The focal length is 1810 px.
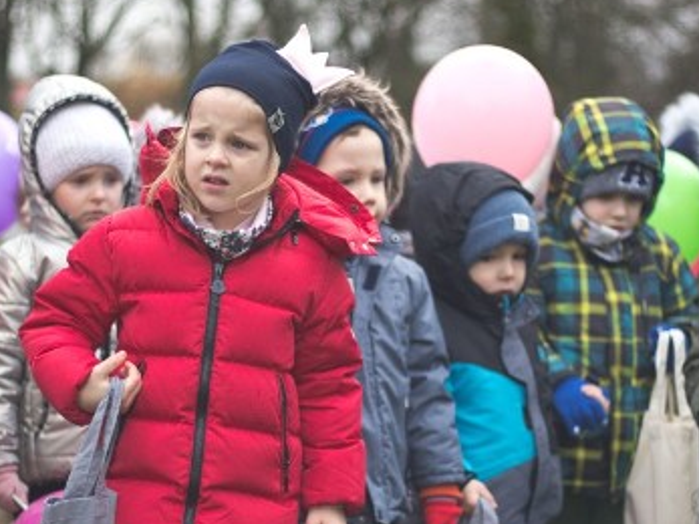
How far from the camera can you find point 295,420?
4264 mm

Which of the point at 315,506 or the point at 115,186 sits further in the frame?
the point at 115,186

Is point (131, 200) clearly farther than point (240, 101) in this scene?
Yes

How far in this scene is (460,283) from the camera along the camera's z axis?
5.36m

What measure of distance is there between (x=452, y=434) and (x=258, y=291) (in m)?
0.88

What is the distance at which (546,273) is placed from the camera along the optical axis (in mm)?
5823

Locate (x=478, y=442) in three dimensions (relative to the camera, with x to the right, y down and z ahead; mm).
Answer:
(375, 525, 5238)

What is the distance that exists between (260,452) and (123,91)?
3436 cm

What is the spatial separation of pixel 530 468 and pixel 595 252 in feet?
2.92

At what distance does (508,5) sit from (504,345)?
13.0 metres

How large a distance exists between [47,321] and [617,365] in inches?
86.9

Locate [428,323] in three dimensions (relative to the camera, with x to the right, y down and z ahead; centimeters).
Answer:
(22, 17, 497)

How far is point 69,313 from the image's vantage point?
4229mm

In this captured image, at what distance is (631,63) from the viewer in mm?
33854

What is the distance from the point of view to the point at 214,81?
429 centimetres

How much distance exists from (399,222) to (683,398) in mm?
1583

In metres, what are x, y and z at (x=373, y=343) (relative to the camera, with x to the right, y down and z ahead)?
(0.06, 0.22, 4.82)

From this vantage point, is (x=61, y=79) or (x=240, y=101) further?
(x=61, y=79)

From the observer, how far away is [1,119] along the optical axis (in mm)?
7474

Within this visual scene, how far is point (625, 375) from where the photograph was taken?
577 cm

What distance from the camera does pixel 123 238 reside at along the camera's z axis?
4239 millimetres
